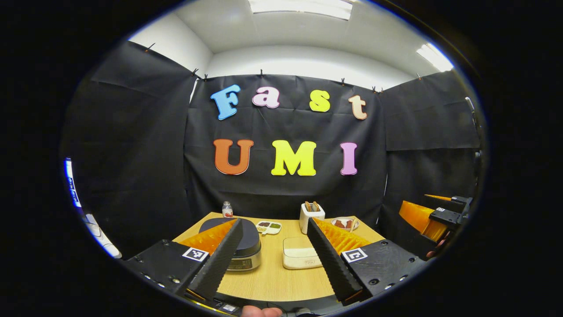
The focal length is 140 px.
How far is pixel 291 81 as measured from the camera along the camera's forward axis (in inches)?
41.98

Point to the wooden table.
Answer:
(272, 282)

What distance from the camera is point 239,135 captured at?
1060mm

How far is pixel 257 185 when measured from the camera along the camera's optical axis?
1.040 metres

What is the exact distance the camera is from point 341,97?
103.2 centimetres

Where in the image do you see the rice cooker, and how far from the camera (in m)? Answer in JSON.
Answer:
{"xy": [247, 247], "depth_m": 0.325}

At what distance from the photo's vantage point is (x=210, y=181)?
0.997 meters

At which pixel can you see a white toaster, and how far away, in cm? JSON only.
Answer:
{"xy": [313, 213], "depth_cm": 70.5}

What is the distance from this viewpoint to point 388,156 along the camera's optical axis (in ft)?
3.151

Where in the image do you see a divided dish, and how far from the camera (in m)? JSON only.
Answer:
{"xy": [268, 226], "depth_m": 0.781}

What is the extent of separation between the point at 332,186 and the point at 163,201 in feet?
4.188

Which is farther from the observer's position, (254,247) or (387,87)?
(387,87)

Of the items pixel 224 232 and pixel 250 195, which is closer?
pixel 224 232

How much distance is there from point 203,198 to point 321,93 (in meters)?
1.421

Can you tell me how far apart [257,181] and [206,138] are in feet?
1.880

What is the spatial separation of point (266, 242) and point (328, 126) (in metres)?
1.014

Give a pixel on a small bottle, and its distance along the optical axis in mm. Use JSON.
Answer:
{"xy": [226, 209], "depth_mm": 730}

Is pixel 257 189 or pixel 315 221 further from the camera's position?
pixel 257 189

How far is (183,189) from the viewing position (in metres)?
0.913

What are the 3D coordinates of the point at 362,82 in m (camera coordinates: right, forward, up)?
(0.812, 1.019, 0.869)

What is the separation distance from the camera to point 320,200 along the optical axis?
103.0cm

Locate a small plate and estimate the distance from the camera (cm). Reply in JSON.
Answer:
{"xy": [345, 223], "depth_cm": 77.2}

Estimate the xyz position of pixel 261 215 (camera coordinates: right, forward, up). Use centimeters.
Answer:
(-14.7, 100.4, -48.7)
